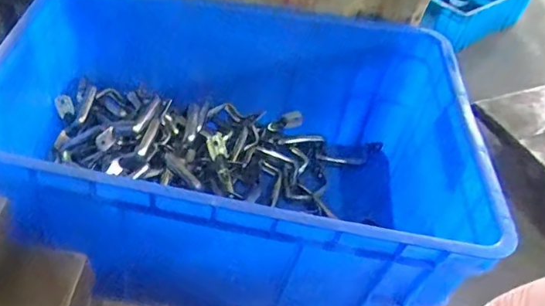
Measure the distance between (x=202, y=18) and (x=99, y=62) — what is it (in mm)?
169

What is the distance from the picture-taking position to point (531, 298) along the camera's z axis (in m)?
0.28

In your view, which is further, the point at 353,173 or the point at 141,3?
the point at 353,173

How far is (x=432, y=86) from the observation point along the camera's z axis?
0.69 metres

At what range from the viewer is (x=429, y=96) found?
27.41 inches

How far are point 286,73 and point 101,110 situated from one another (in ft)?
0.89

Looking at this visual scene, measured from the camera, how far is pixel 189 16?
0.71 m

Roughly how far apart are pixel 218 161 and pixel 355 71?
232 millimetres

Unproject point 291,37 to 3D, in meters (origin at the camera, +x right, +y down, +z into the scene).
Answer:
(0.021, -0.156, 0.723)

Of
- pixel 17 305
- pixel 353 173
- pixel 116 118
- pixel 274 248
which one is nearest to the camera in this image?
pixel 17 305

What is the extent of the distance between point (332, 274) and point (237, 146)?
319 millimetres

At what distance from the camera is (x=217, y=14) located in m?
0.71

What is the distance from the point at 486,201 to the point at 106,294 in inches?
15.76

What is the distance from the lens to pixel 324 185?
74.8 centimetres

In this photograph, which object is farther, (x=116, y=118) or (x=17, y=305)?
(x=116, y=118)

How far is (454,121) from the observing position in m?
0.59

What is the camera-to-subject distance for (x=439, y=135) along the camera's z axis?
639 millimetres

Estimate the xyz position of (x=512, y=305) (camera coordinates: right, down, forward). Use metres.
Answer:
(0.127, 0.083, 0.284)

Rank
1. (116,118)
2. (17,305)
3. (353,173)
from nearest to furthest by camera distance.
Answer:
(17,305)
(116,118)
(353,173)

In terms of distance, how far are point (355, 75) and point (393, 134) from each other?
0.368ft

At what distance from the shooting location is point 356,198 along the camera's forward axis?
0.76 meters

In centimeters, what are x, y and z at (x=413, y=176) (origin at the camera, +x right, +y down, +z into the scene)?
(18.8, 3.5, 72.3)
